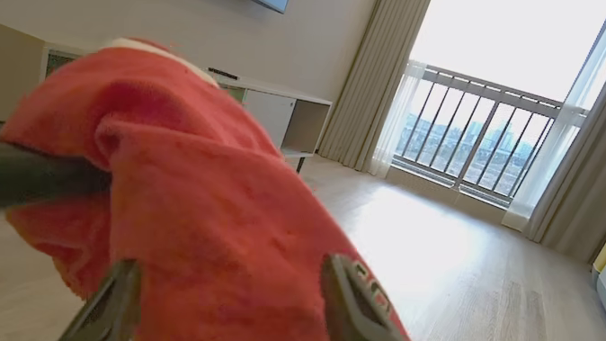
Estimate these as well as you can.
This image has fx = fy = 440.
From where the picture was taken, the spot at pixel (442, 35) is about 3.6 m away.
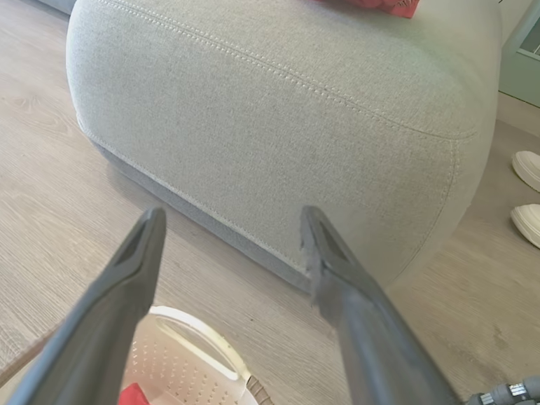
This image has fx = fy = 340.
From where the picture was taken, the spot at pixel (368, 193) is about 0.4 m away.
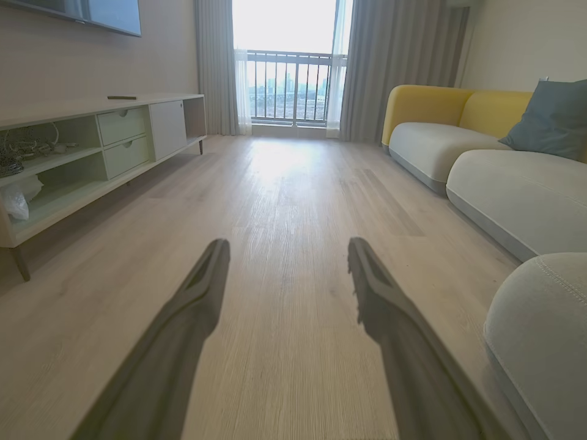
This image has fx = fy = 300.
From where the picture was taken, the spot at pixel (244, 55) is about 3.1 m away.
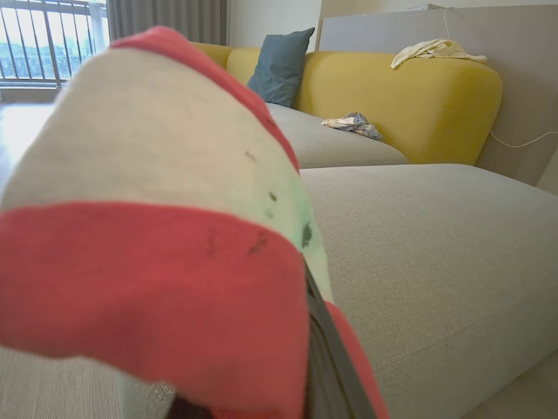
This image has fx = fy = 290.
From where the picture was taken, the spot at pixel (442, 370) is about 0.3 m away.
